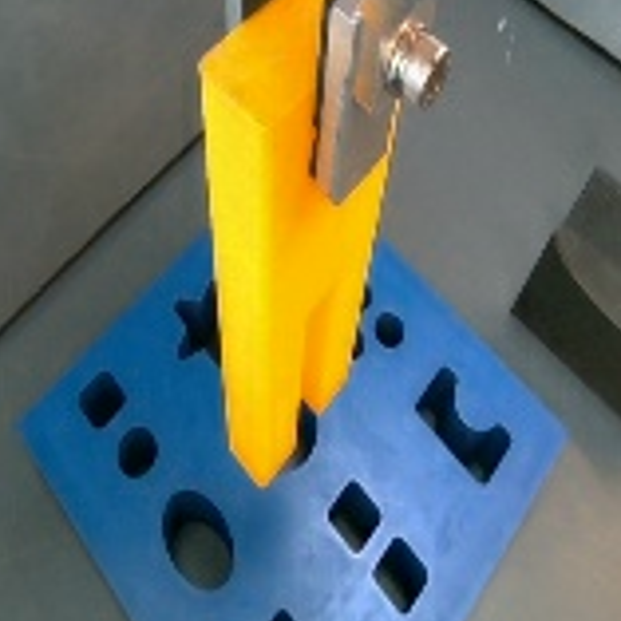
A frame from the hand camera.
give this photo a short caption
yellow piece above a shape-sorting board

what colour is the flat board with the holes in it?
blue

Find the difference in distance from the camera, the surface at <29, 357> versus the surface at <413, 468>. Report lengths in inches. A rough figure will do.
Roughly 2 in.

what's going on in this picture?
a yellow piece held by a metal gripper hovers over a blue board with variously shaped holes, on a grey surface.

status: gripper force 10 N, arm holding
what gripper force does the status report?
10 N

